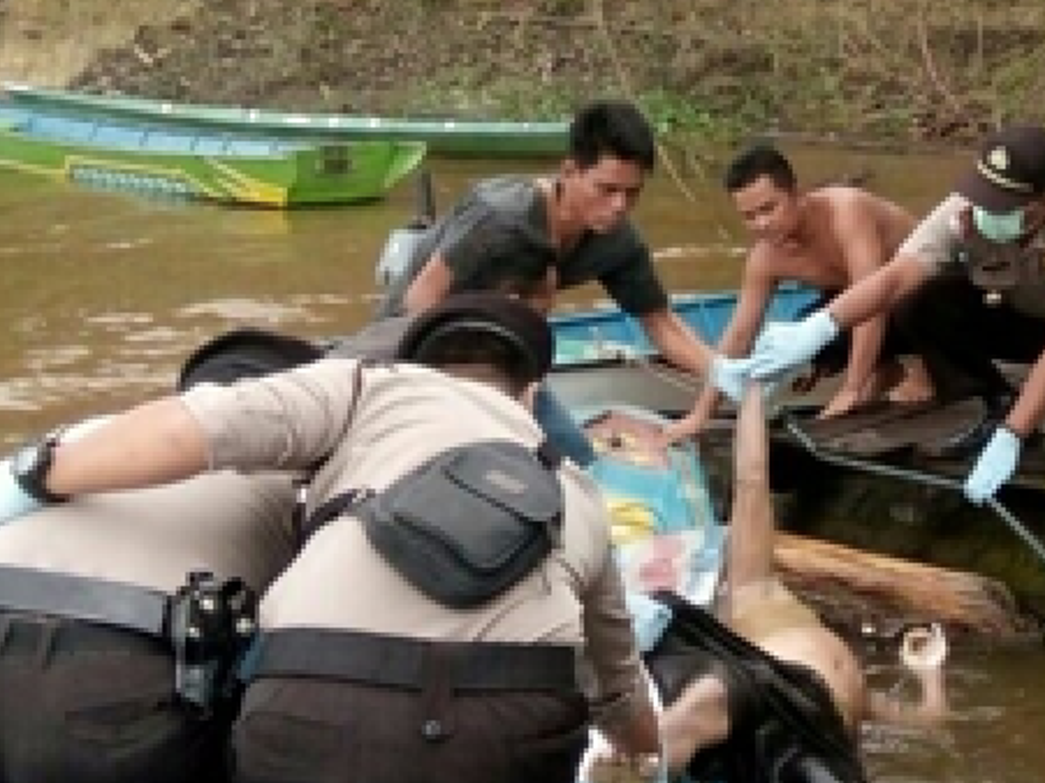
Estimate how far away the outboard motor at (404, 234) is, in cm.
582.4
